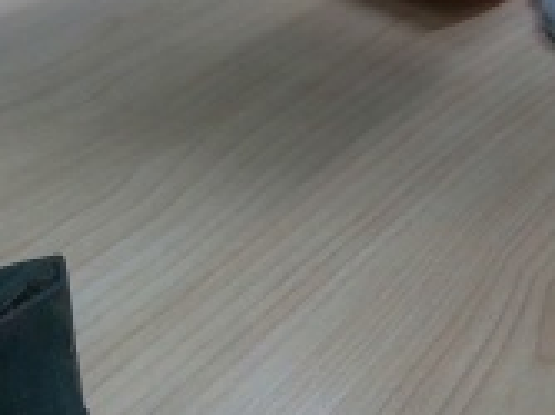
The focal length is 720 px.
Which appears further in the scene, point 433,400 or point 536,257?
point 536,257

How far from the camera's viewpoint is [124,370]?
16.2 cm

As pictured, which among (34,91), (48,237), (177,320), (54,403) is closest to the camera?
(54,403)

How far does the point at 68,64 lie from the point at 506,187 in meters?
0.17

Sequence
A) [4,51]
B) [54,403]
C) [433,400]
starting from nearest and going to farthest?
1. [54,403]
2. [433,400]
3. [4,51]

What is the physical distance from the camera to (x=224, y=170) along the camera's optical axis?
0.22 metres

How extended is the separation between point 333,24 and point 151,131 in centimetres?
9.4

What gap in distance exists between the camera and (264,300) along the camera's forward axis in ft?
0.57

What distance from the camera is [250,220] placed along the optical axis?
0.654ft

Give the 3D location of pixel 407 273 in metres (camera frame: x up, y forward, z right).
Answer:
(-0.017, 0.177, 0.032)

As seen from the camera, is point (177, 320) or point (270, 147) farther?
point (270, 147)

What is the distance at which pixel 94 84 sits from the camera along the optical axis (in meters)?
0.27

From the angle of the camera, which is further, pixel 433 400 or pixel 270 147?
pixel 270 147

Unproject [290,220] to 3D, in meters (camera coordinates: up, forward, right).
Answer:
(-0.004, 0.198, 0.004)

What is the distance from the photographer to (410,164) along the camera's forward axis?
21.4 cm

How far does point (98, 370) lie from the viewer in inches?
6.42

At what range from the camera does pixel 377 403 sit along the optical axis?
0.482ft

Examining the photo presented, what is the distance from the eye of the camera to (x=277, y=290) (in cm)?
17.7

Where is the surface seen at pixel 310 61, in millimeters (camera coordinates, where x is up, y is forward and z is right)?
(53, 269, 13)

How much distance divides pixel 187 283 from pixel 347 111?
0.09 m

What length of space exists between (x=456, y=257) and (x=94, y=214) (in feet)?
0.33

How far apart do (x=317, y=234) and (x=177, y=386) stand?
0.188 ft

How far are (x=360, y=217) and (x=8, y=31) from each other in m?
0.19
